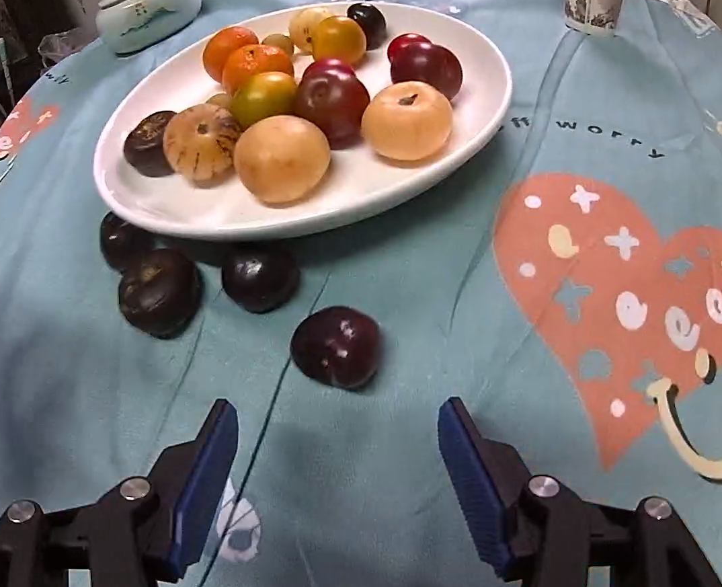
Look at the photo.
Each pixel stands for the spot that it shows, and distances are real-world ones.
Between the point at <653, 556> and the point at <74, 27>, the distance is 1.86m.
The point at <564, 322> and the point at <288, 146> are 0.14m apart.
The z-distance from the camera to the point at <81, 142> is 0.28m.
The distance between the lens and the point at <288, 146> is 0.17m.
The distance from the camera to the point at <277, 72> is 0.21m.
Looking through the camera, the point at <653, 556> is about 0.05m away.
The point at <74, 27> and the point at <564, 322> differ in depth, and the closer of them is the point at <564, 322>.
